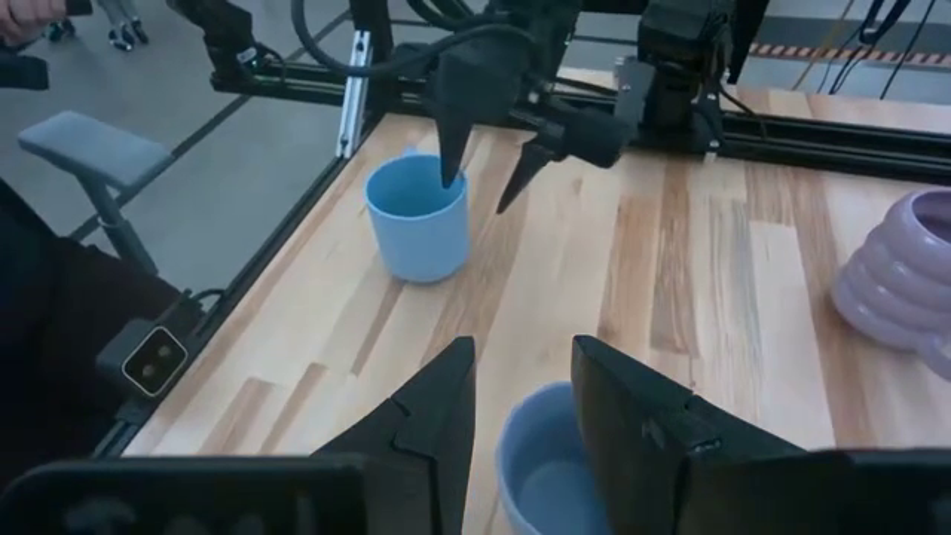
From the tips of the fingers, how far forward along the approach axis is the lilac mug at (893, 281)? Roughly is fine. About 232 mm along the axis.
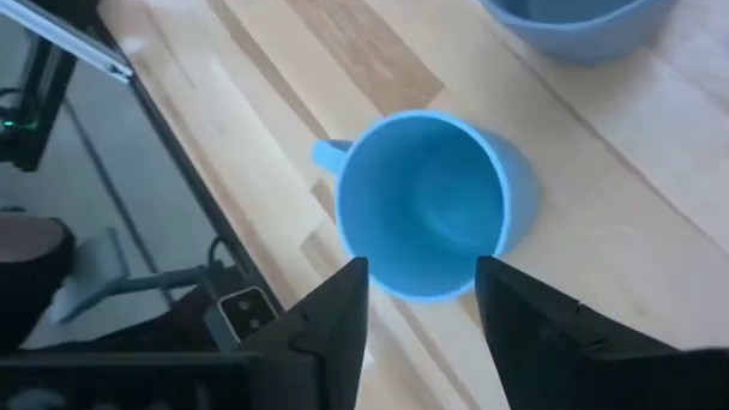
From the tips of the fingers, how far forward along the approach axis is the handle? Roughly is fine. About 111 mm along the axis.
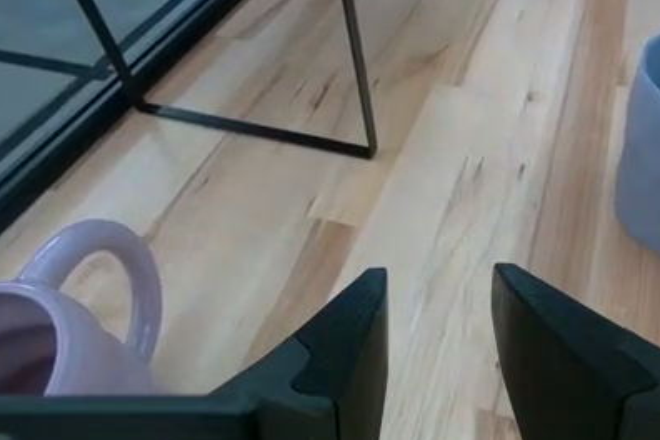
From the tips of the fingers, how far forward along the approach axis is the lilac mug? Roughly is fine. About 68 mm along the axis.
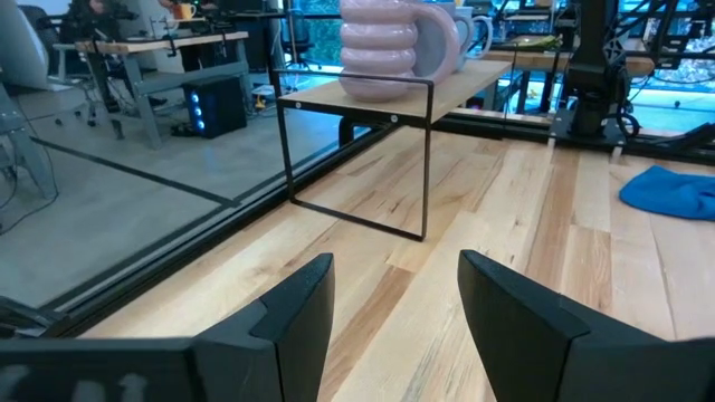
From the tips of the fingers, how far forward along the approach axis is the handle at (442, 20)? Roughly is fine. About 312 mm along the axis.
